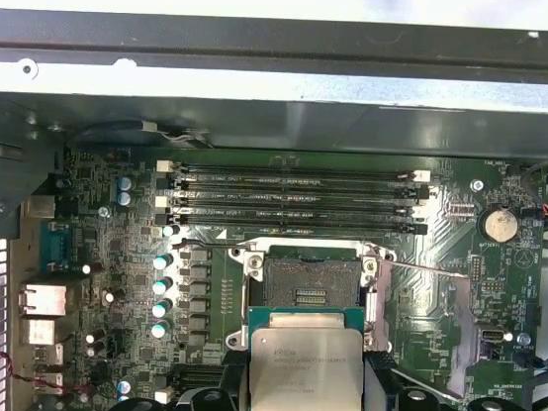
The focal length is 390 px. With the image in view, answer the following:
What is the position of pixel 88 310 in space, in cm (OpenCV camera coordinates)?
(-11.7, 6.6, 24.6)

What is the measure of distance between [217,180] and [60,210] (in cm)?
9.3

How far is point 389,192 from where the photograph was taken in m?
0.238

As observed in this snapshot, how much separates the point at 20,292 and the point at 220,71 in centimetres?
19.6

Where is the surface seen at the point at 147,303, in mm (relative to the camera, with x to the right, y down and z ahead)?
(-79, 61, 245)

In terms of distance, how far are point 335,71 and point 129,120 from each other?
0.131 metres

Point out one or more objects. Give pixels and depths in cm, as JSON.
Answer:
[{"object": "lever", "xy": [431, 267], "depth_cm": 24.0}]

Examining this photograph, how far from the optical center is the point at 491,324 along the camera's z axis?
0.240 meters

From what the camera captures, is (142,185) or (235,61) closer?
(235,61)

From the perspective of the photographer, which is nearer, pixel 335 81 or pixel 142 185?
pixel 335 81

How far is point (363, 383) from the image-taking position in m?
0.143

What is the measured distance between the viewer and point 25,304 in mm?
217

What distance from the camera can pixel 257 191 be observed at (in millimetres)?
242

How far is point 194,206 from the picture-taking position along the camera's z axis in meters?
0.242

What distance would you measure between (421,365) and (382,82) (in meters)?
0.210

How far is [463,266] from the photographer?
0.787 ft

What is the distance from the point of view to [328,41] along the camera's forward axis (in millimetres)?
90
